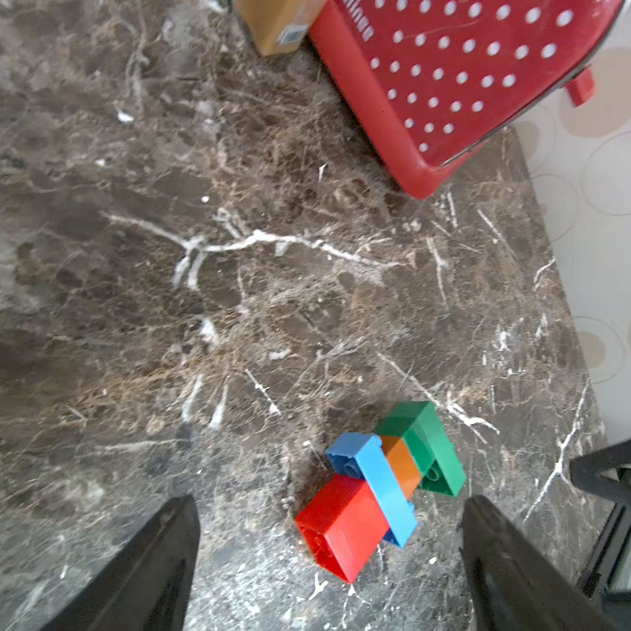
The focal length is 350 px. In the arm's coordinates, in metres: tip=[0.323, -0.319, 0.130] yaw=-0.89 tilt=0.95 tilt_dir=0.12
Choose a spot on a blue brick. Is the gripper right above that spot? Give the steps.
Blue brick: at (356, 456)
Where the gripper would land: (194, 473)
Offset right in the image ≈ 0.085 m
Offset up in the image ≈ 0.006 m
Image right, in the arm's axes = (cos(yaw), sin(yaw)) = (cos(-0.89), sin(-0.89)) = (0.629, -0.777)
Image up, in the arm's axes = (-sin(yaw), cos(yaw)) = (0.777, 0.629)
Move = offset right × image right + offset up × image up = 0.085 × (0.629, -0.777) + 0.006 × (0.777, 0.629) = (0.058, -0.062) m
Target = tip + move = (0.323, -0.319) + (0.058, -0.062) = (0.381, -0.381) m
Length of the move = √(0.058² + (-0.062)²) = 0.085 m
Lined up (within 0.02 m)? 0.085 ≥ 0.02, so no
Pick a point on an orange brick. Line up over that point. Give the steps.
Orange brick: at (395, 450)
Where the gripper would land: (194, 473)
Offset right in the image ≈ 0.117 m
Offset up in the image ≈ 0.008 m
Image right, in the arm's axes = (cos(yaw), sin(yaw)) = (cos(-0.89), sin(-0.89)) = (0.629, -0.777)
Image up, in the arm's axes = (-sin(yaw), cos(yaw)) = (0.777, 0.629)
Move = offset right × image right + offset up × image up = 0.117 × (0.629, -0.777) + 0.008 × (0.777, 0.629) = (0.080, -0.086) m
Target = tip + move = (0.323, -0.319) + (0.080, -0.086) = (0.403, -0.405) m
Length of the move = √(0.080² + (-0.086)²) = 0.117 m
Lined up already (within 0.02 m)? 0.117 ≥ 0.02, so no
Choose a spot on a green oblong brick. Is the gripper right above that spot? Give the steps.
Green oblong brick: at (413, 424)
Where the gripper would land: (194, 473)
Offset right in the image ≈ 0.135 m
Offset up in the image ≈ 0.023 m
Image right, in the arm's axes = (cos(yaw), sin(yaw)) = (cos(-0.89), sin(-0.89)) = (0.629, -0.777)
Image up, in the arm's axes = (-sin(yaw), cos(yaw)) = (0.777, 0.629)
Move = offset right × image right + offset up × image up = 0.135 × (0.629, -0.777) + 0.023 × (0.777, 0.629) = (0.103, -0.090) m
Target = tip + move = (0.323, -0.319) + (0.103, -0.090) = (0.426, -0.409) m
Length of the move = √(0.103² + (-0.090)²) = 0.137 m
Lined up (within 0.02 m)? 0.137 ≥ 0.02, so no
